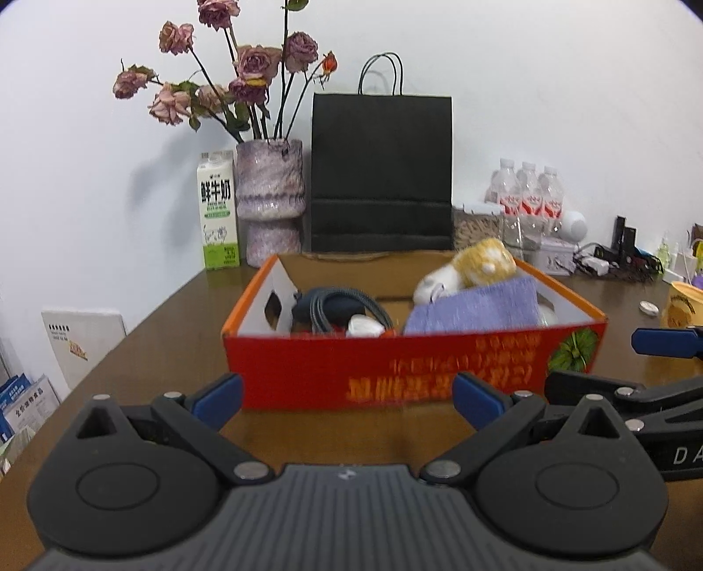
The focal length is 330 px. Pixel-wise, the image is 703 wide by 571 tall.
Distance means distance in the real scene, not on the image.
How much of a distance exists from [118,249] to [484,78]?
3.270 feet

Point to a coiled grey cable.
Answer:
[347, 308]

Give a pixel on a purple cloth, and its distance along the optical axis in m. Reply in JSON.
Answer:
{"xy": [475, 308], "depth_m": 0.318}

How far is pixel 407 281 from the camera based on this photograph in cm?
44.9

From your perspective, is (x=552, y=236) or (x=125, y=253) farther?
(x=125, y=253)

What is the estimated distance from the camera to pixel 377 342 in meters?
0.221

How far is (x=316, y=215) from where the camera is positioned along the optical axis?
57.9 centimetres

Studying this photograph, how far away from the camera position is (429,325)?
32.9 cm

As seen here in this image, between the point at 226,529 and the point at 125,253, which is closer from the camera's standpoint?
the point at 226,529

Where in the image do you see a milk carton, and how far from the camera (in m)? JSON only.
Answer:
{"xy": [219, 211], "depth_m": 0.588}

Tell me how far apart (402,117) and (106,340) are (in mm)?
991

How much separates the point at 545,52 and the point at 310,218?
72.6cm

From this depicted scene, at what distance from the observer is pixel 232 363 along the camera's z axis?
22.6cm

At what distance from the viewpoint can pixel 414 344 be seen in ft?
0.730

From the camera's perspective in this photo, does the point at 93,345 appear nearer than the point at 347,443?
No

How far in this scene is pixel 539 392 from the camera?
0.827 ft

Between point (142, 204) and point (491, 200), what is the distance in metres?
0.821

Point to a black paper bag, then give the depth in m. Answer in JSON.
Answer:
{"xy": [381, 171], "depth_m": 0.554}

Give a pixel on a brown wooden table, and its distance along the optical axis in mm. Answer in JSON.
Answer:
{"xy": [176, 316], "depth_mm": 414}

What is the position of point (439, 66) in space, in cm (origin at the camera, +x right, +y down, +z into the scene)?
(19.7, -49.6, 57.0)

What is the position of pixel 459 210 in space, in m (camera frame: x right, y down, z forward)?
(0.208, -0.156, 0.575)

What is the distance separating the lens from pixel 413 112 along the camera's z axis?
0.513m
